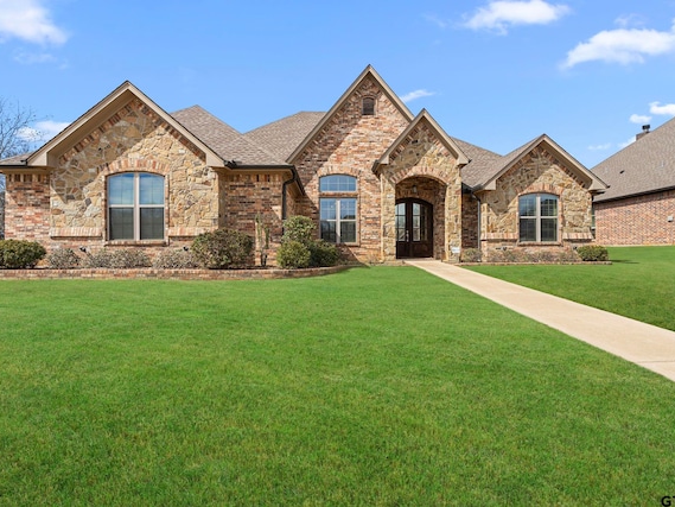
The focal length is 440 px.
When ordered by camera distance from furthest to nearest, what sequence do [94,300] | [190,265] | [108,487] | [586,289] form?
[190,265], [586,289], [94,300], [108,487]

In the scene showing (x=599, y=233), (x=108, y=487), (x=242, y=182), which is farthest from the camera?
(x=599, y=233)

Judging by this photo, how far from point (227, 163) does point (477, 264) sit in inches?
422

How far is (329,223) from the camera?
66.9 ft

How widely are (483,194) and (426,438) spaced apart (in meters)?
18.3

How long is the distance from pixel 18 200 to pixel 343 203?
12588 mm

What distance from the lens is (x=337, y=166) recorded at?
20500mm

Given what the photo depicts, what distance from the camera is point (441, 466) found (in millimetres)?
2859

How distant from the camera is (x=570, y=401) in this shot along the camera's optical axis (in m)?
3.89

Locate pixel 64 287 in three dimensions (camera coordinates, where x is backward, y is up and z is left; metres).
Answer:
(-10.97, -0.85, 6.72)

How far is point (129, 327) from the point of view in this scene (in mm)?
6552

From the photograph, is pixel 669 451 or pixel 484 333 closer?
pixel 669 451

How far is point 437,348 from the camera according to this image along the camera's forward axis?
5527 millimetres

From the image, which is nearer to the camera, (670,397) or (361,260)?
(670,397)

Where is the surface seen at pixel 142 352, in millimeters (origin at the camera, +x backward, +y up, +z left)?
(-5266, -1166, 2304)

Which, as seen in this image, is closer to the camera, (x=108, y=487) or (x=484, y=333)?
(x=108, y=487)

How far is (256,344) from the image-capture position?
563cm

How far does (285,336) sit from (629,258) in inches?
864

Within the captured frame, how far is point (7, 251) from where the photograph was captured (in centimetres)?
1359

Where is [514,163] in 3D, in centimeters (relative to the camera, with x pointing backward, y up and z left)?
(-1948, 398, -779)

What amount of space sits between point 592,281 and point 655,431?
989 centimetres

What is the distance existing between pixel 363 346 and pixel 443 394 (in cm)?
171

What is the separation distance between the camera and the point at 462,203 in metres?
20.9
